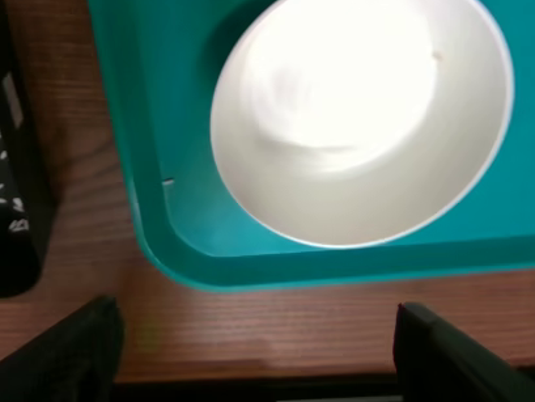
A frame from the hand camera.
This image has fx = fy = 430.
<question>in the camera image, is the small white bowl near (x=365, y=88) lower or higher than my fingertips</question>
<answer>In the camera image, the small white bowl near (x=365, y=88) appears higher than the fingertips.</answer>
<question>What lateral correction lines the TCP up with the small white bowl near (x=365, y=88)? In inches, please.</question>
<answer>Maybe 2 inches to the right.</answer>
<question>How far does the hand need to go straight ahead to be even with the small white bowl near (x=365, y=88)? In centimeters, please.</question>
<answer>About 13 centimeters, forward only.</answer>
